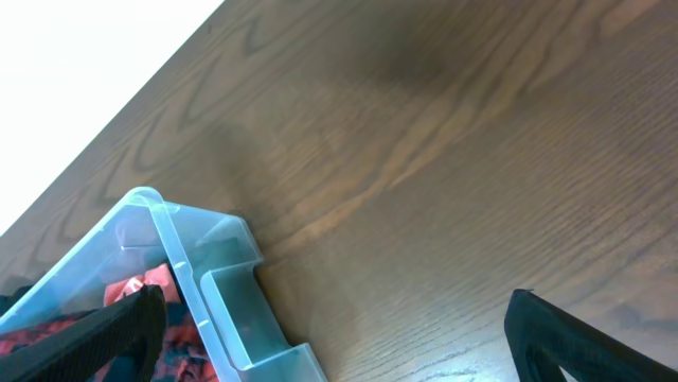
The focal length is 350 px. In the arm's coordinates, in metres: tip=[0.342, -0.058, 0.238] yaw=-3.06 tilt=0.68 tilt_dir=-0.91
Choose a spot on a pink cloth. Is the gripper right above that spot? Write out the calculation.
Pink cloth: at (156, 276)
Where the gripper would land: (446, 258)
Error right in the picture: about -0.302 m
Error up in the picture: about -0.025 m
Picture right, in the arm's axes = (cos(yaw), sin(yaw)) = (cos(-3.06), sin(-3.06)) = (-0.997, -0.082)
Picture up, in the arm's axes = (-sin(yaw), cos(yaw)) = (0.082, -0.997)
Move = error right * picture right + error up * picture up = -0.302 * (-0.997, -0.082) + (-0.025) * (0.082, -0.997) = (0.299, 0.050) m
Target = tip + move = (0.342, -0.058) + (0.299, 0.050) = (0.641, -0.008) m
Length of the move = sqrt(0.299^2 + 0.050^2) = 0.303 m
Lined up (within 0.02 m)? 0.303 >= 0.02, so no
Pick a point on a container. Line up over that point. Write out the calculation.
Container: at (198, 247)
Where the gripper would land: (446, 258)
Error right in the picture: about -0.207 m
Error up in the picture: about 0.010 m
Picture right, in the arm's axes = (cos(yaw), sin(yaw)) = (cos(-3.06), sin(-3.06)) = (-0.997, -0.082)
Picture up, in the arm's axes = (-sin(yaw), cos(yaw)) = (0.082, -0.997)
Move = error right * picture right + error up * picture up = -0.207 * (-0.997, -0.082) + 0.010 * (0.082, -0.997) = (0.207, 0.007) m
Target = tip + move = (0.342, -0.058) + (0.207, 0.007) = (0.549, -0.051) m
Length of the move = sqrt(0.207^2 + 0.007^2) = 0.207 m
Lined up before moving (within 0.02 m)? 0.207 >= 0.02, so no
